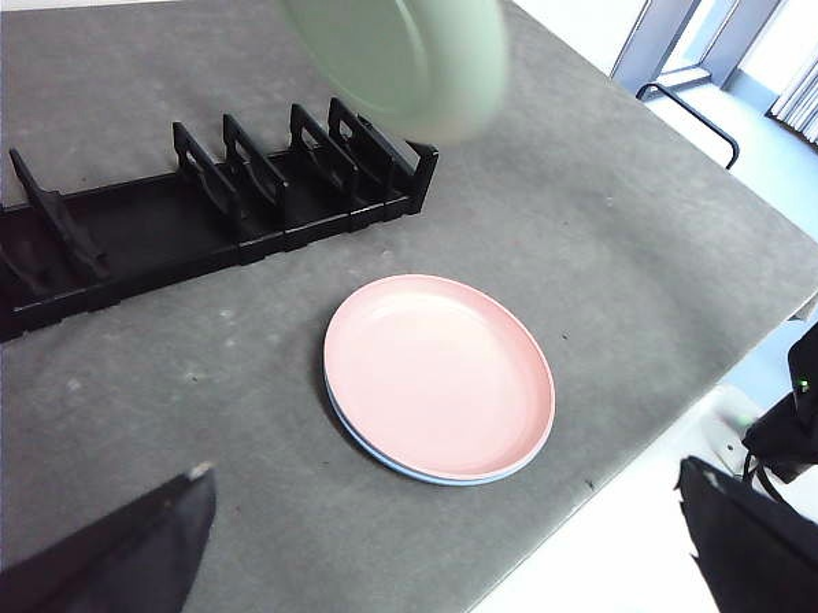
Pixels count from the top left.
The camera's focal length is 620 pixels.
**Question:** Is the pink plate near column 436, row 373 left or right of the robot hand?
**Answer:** Left

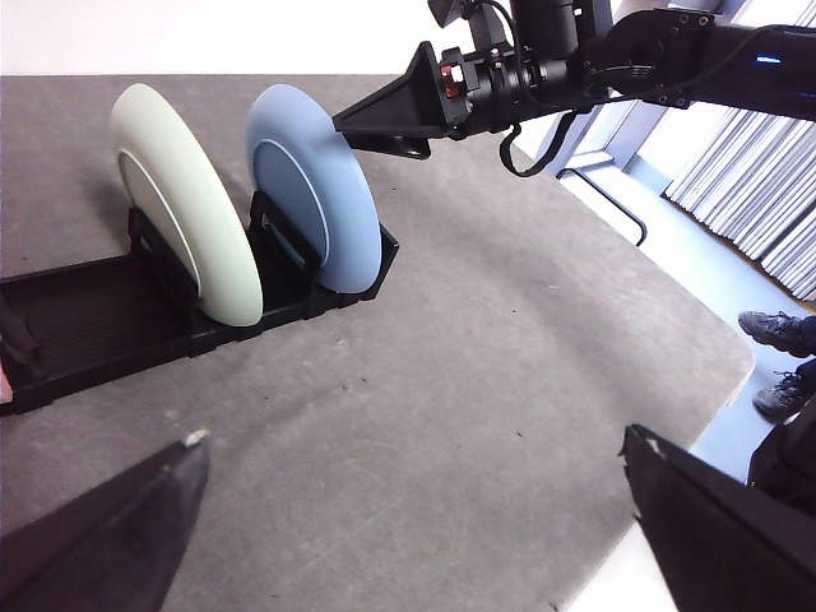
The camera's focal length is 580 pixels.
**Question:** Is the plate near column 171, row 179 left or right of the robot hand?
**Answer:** Left

